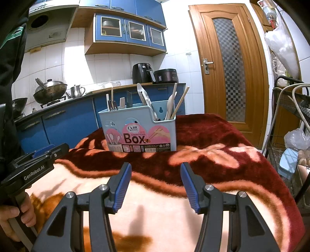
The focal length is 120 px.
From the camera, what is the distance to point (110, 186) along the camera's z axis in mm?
79

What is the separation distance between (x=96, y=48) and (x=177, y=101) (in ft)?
3.828

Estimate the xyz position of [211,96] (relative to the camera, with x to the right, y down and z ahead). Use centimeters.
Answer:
(62.6, -42.1, 117.5)

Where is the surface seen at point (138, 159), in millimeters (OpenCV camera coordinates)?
(-35, 54, 252)

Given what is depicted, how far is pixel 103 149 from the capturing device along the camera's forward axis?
0.367 meters

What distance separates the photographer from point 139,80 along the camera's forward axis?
49.14 inches

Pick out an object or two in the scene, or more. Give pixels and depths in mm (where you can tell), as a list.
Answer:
- black air fryer (142,73): 1215 mm
- wooden door (229,64): 941 mm
- wire rack (290,101)
- dark rice cooker (166,76): 1379 mm

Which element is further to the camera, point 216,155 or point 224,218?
point 216,155

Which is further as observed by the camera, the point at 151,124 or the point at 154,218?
the point at 151,124

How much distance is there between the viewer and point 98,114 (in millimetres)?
764

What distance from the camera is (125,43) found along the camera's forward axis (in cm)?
96.7

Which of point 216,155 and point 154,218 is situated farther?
point 216,155

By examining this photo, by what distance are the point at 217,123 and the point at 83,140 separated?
509mm

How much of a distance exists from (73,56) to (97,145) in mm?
1200

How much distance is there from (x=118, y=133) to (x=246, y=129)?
1.426 m

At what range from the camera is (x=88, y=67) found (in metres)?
1.008

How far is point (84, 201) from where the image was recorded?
0.063m

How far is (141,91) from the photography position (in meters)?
0.296
